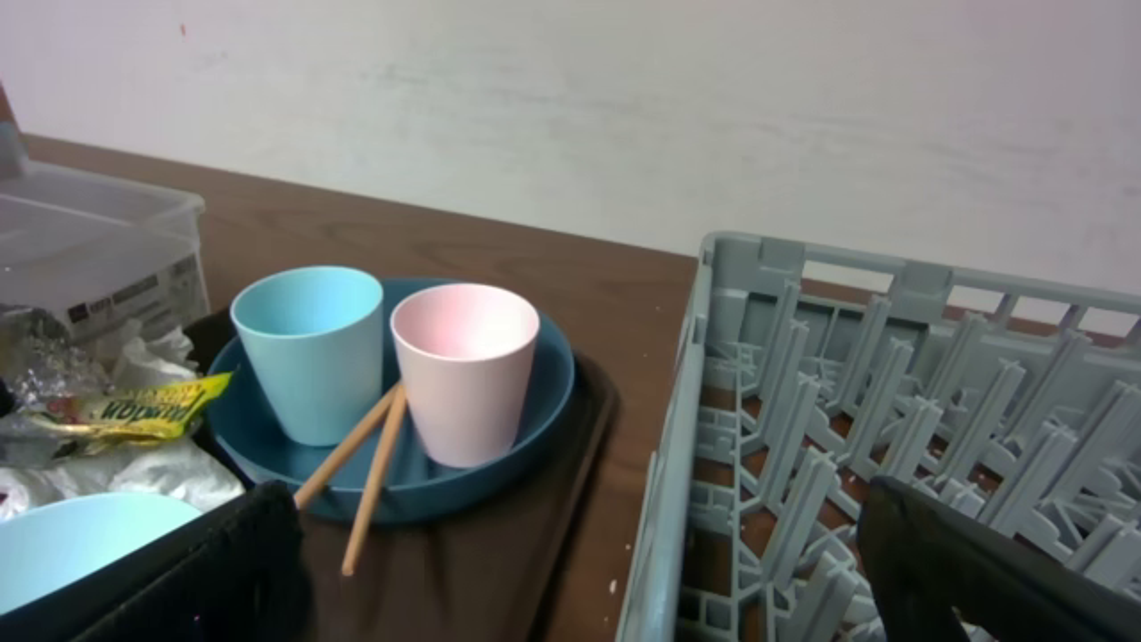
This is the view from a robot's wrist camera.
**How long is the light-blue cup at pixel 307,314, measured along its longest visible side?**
3.9 in

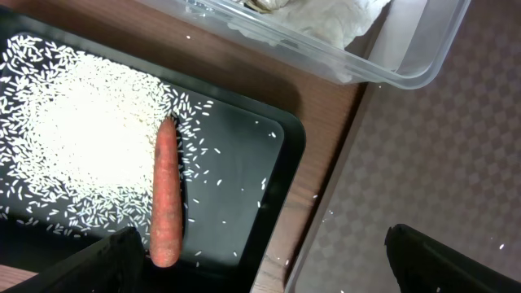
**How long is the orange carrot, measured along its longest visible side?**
5.1 in

